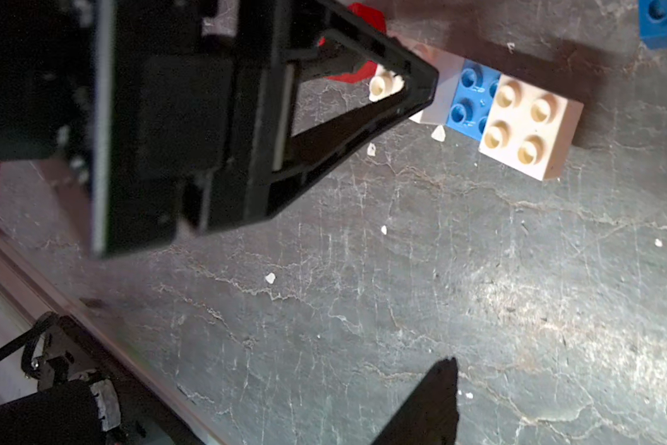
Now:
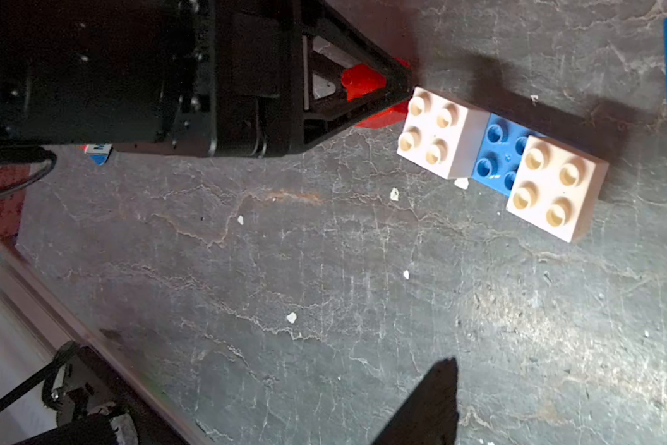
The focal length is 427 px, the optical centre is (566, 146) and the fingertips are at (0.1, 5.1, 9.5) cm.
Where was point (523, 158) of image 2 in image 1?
[495, 98]
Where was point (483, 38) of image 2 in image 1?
out of view
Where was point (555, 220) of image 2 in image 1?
[527, 158]
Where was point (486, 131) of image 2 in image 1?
[460, 77]
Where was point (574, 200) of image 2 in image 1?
[546, 138]
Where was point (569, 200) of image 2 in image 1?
[541, 137]
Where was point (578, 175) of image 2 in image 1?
[550, 111]
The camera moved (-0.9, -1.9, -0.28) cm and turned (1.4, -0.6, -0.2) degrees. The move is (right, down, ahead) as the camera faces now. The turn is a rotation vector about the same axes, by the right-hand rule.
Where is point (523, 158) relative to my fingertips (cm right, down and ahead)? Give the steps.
Same point in image 1: (495, 98)
Lens distortion: small, but non-square pixels can throw off triangulation
Depth ≈ 17.6 cm
Right of the camera = (x - centre x) · depth / focal length = (523 - 566) · 17.6 / 427 = -1.8 cm
Down from the camera = (y - centre y) · depth / focal length = (158 - 146) · 17.6 / 427 = 0.5 cm
From the fingertips = (right, down, depth) - fingertips = (-1.8, 0.5, 17.6) - (0.1, 5.1, 9.5) = (-1.9, -4.6, 8.1) cm
If I closed now, would that point be between the fingertips? no
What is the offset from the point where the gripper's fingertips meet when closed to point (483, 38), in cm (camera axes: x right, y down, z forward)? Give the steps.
Same point in image 1: out of view, so can't triangulate
Depth ≈ 23.2 cm
Right of the camera ≈ -4.5 cm
Down from the camera ≈ -5.5 cm
From the fingertips = (right, down, depth) - fingertips = (-4.5, -5.5, 23.2) - (0.1, 5.1, 9.5) = (-4.6, -10.6, 13.7) cm
If I closed now, would that point be between the fingertips? no
